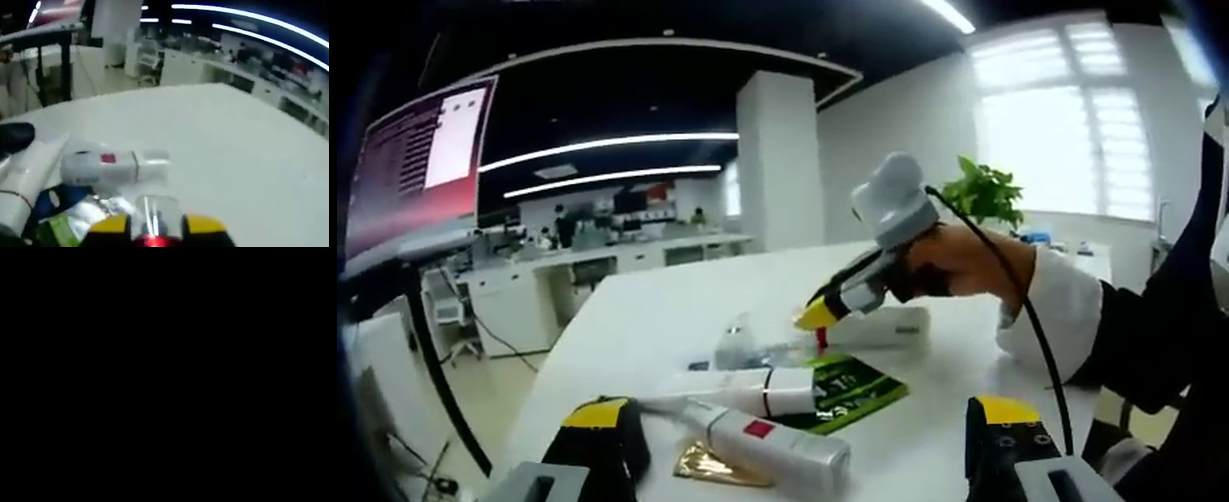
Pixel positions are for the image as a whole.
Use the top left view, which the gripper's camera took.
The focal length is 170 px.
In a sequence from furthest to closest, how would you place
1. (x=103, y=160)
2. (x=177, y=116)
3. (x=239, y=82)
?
(x=239, y=82) → (x=177, y=116) → (x=103, y=160)

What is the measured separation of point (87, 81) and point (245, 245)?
6.549ft

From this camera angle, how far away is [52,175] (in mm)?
168

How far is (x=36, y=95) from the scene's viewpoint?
49.75 inches

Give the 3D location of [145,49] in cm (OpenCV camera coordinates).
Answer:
(-37.7, -157.8, 336.2)

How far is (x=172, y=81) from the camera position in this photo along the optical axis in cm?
291.6

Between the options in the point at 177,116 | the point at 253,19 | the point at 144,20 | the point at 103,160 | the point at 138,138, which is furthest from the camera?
the point at 144,20

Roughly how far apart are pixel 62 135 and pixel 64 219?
158mm

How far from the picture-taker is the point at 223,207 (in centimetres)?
17.5

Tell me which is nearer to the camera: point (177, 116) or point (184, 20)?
point (177, 116)

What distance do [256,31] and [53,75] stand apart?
15.961 ft

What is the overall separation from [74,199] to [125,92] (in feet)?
1.194

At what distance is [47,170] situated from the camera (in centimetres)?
16.0

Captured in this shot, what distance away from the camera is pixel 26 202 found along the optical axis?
0.340 feet

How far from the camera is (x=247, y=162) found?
26.8cm

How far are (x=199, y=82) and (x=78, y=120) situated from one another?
8.320 feet

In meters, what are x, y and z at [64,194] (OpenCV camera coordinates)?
(-0.107, 0.073, 0.147)

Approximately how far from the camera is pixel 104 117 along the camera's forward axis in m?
0.321

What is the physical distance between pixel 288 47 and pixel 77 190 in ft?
17.318

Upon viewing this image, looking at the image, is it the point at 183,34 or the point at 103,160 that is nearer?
the point at 103,160

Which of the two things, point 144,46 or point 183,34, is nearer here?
point 144,46

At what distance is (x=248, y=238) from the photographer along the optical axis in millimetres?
137

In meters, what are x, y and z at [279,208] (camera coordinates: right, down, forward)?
(0.168, 0.115, 0.179)
